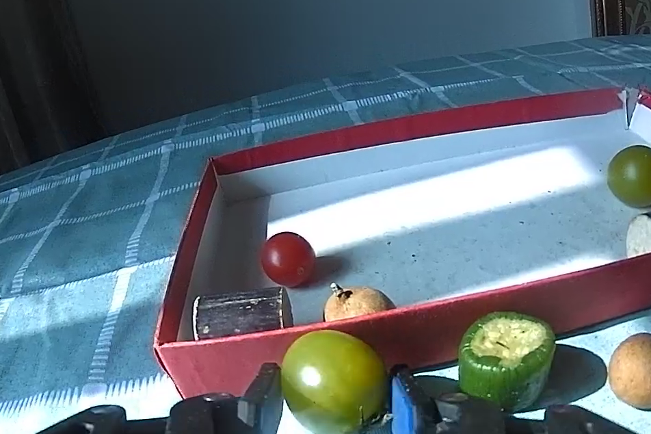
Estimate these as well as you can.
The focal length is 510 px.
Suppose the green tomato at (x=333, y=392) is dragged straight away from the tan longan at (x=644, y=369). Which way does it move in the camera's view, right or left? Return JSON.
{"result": "left"}
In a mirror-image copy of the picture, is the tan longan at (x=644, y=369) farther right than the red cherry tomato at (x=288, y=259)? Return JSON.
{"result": "no"}
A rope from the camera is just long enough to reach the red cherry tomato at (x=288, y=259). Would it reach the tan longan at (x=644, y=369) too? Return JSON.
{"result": "yes"}
